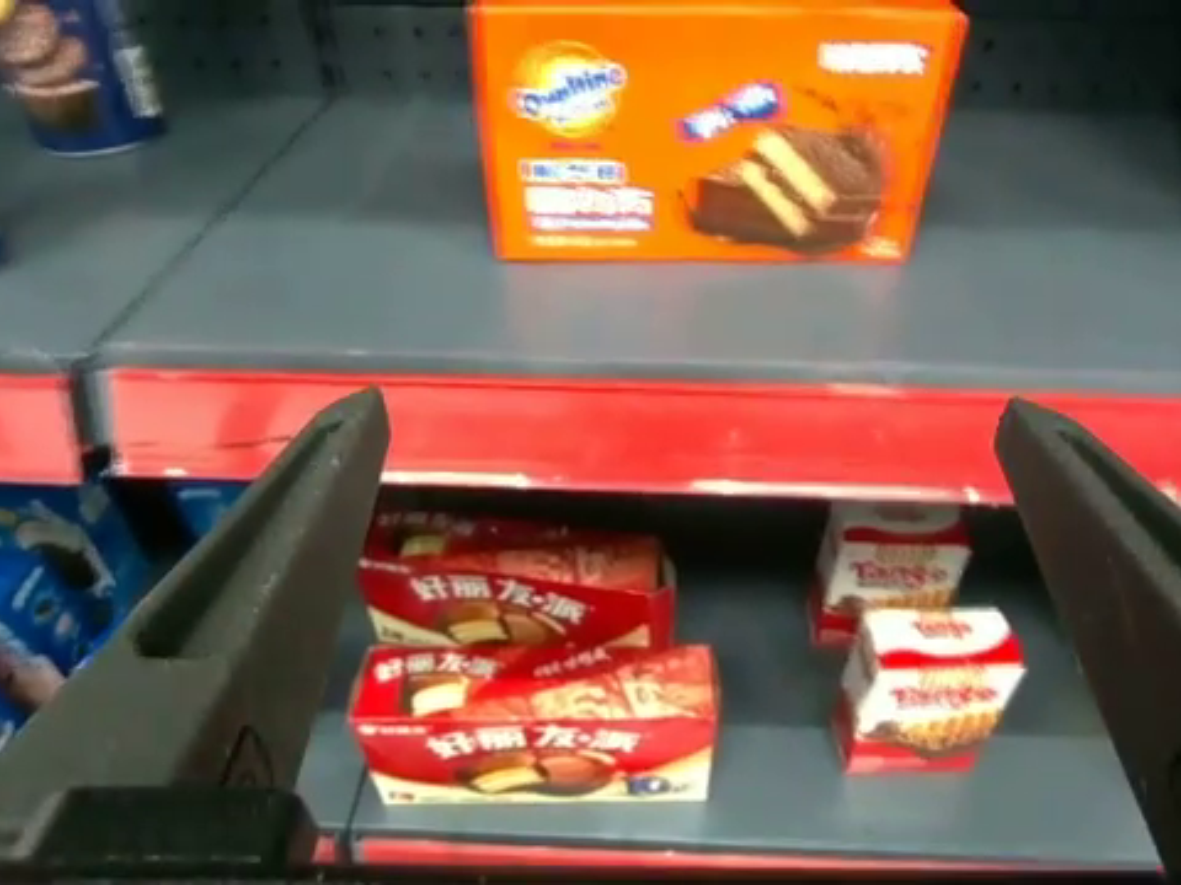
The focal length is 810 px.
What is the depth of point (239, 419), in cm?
29.5
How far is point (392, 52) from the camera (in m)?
0.493
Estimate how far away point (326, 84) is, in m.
0.503
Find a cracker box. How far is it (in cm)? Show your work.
Position in the image: (505, 723)
Edges: (353, 726), (714, 726)
Apparent span = 714 - 353 = 361 px
True span ~ 22.6 cm
Depth = focal length * true span / apparent span = 810 * 22.6 / 361 = 50.7 cm
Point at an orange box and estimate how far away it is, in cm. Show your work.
Position in the image: (712, 131)
Edges: (481, 131), (938, 131)
Apparent span = 938 - 481 = 457 px
True span ~ 17.4 cm
Depth = focal length * true span / apparent span = 810 * 17.4 / 457 = 30.8 cm
